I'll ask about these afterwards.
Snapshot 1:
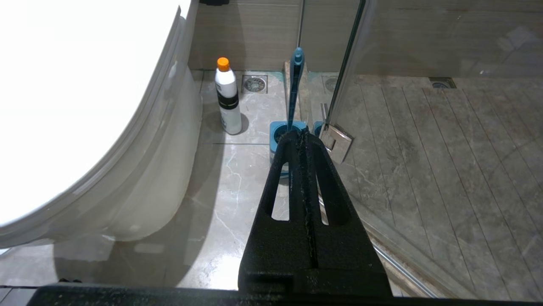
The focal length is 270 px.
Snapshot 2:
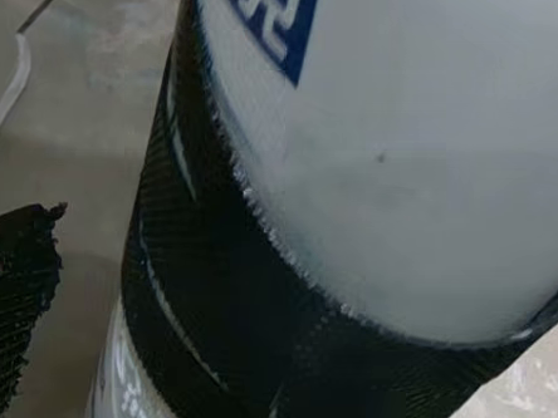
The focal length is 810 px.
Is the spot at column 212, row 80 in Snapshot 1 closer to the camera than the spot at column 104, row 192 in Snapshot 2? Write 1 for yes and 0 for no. 0
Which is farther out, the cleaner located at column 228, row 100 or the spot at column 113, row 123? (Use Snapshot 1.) The cleaner located at column 228, row 100.
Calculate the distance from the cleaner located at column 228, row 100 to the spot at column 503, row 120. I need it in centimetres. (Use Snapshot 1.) Approx. 63.9 cm.
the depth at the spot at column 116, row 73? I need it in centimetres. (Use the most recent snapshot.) Approx. 31.8 cm.
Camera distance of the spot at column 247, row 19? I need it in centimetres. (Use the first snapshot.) Approx. 94.4 cm.
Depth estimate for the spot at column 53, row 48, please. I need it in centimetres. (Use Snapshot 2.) Approx. 31.7 cm.
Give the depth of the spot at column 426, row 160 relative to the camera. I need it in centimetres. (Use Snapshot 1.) Approx. 44.7 cm.
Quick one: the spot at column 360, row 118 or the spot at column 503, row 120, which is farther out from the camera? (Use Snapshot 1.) The spot at column 360, row 118.
